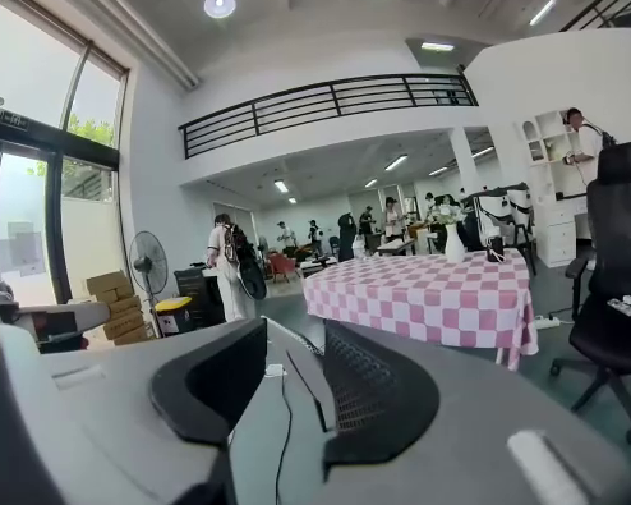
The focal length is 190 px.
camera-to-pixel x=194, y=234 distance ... 3.32 meters
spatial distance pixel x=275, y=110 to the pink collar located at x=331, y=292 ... no pink collar visible
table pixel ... x=423, y=293
